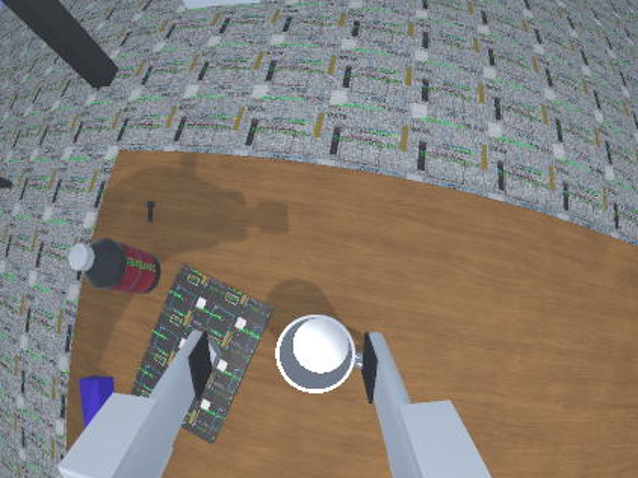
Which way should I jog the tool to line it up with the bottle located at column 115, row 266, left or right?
left

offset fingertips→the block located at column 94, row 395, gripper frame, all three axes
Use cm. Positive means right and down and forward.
(-29.6, 21.0, 19.2)

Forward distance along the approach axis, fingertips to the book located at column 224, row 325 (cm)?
24.8

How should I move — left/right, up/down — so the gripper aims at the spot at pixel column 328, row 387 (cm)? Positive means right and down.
(3.1, 11.6)

